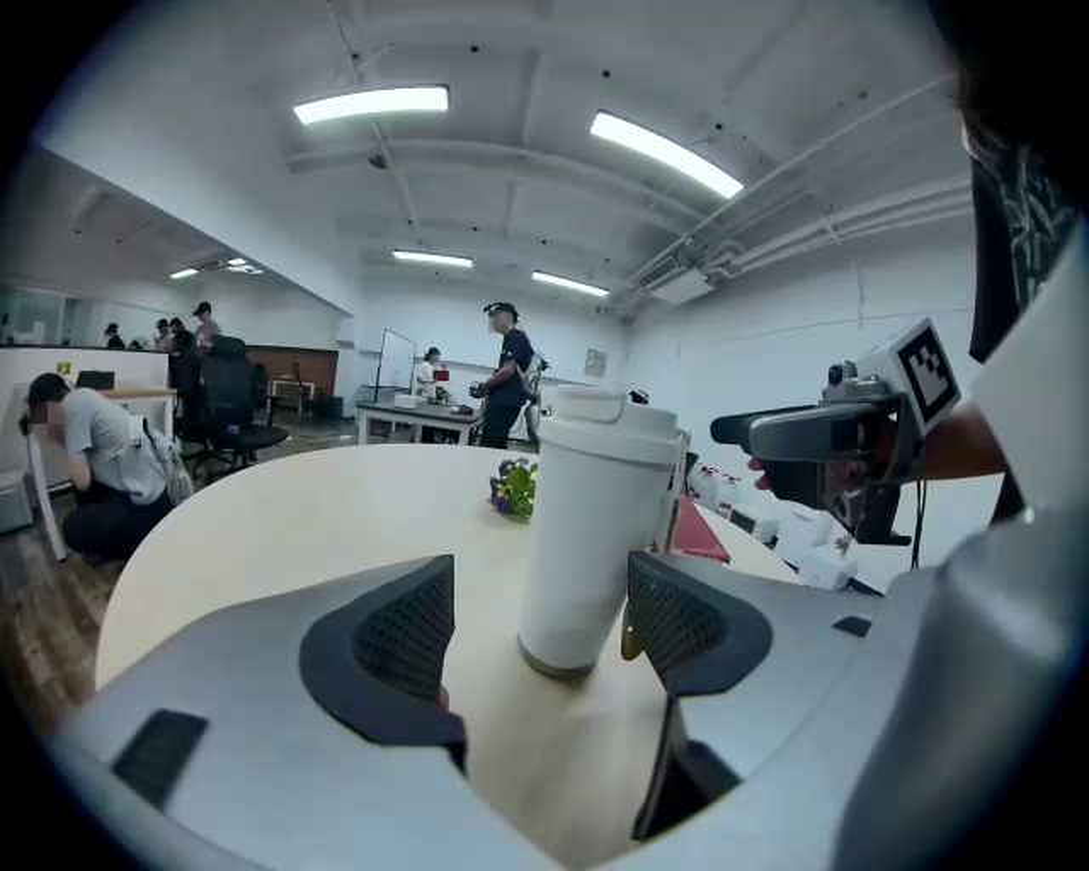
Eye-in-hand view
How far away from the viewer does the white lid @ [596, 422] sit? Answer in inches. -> 5.0 in, roughly.
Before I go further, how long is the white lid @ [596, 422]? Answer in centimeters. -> Around 6.9 cm long.
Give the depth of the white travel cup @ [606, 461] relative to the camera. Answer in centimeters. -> It's 12.4 cm away.
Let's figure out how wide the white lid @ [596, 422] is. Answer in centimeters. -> Just about 3.2 cm.
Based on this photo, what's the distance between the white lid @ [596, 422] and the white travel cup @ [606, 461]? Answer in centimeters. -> It comes to 2.0 cm.
